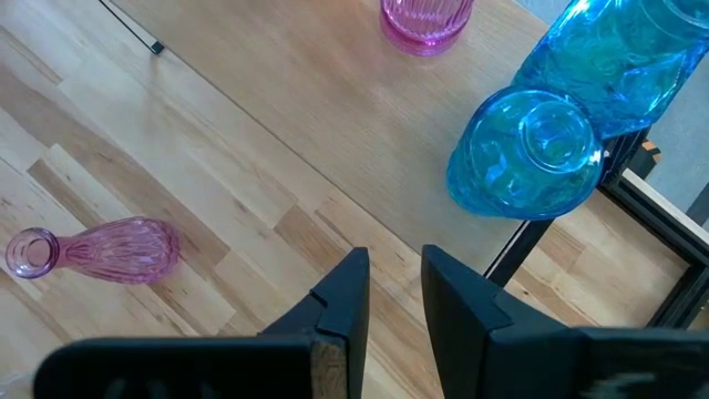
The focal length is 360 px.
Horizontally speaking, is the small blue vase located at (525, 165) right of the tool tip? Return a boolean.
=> true
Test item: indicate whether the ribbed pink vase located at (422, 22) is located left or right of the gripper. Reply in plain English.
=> From the hand's current position, the ribbed pink vase located at (422, 22) is to the right.
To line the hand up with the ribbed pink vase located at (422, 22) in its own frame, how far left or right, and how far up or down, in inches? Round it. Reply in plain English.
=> The alignment correction needed for the ribbed pink vase located at (422, 22) in the gripper's frame is 1 in right and 3 in up.
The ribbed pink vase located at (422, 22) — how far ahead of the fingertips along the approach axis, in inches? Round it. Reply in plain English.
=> The ribbed pink vase located at (422, 22) lies ahead of the gripper tips, along the gripper axis, by 7 in.
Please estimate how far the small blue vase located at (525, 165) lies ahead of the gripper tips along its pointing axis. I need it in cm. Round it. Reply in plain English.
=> The gripper's remaining advance to be level with the small blue vase located at (525, 165) is 6 cm.
